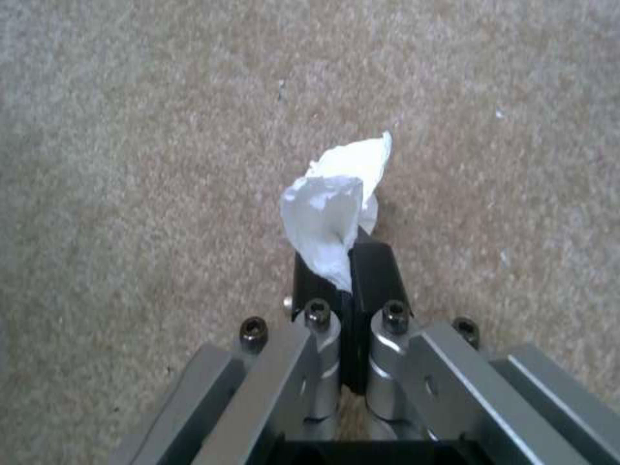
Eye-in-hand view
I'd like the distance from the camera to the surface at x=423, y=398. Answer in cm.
Looks like 8.0 cm.
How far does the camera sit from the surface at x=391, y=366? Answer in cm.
Approximately 8.9 cm.
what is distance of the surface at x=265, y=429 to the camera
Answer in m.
About 0.062 m from the camera.
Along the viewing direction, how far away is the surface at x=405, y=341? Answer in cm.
The surface at x=405, y=341 sits about 8.8 cm away.
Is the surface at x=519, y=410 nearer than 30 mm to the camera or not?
No.
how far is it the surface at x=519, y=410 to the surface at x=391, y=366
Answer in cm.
My estimate is 3.4 cm.
